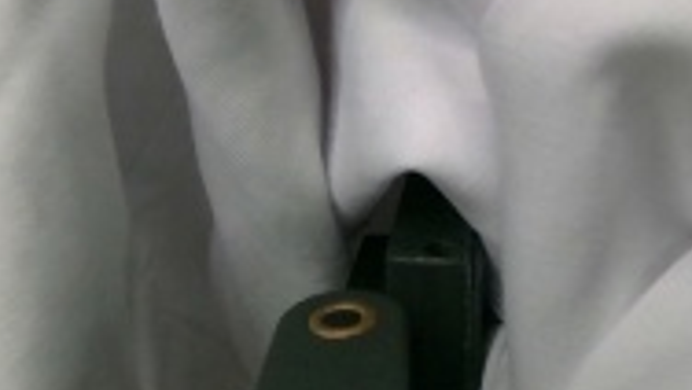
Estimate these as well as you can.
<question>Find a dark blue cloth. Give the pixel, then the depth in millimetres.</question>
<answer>Not in frame.</answer>
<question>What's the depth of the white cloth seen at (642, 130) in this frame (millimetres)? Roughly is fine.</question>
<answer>63 mm.</answer>
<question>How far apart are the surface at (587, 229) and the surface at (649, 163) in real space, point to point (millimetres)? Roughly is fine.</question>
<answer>8 mm.</answer>
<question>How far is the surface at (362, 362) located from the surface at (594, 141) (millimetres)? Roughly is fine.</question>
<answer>28 mm.</answer>
